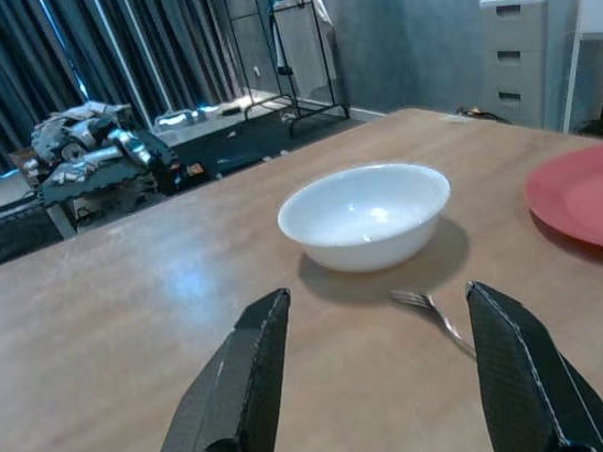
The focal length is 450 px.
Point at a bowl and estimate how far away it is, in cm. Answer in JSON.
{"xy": [364, 214], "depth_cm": 42.6}
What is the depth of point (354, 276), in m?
0.36
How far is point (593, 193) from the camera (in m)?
0.38
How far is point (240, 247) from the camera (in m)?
0.45
